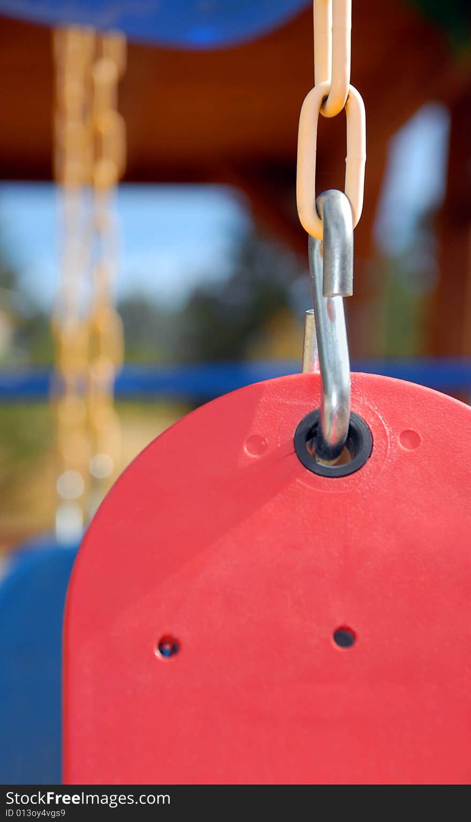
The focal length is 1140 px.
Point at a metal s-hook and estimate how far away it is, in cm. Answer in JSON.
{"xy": [331, 321], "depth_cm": 29.8}
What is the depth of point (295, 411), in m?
0.304
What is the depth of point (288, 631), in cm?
29.9
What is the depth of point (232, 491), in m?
0.302
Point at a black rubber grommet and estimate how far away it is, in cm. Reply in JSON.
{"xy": [352, 444], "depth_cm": 30.4}
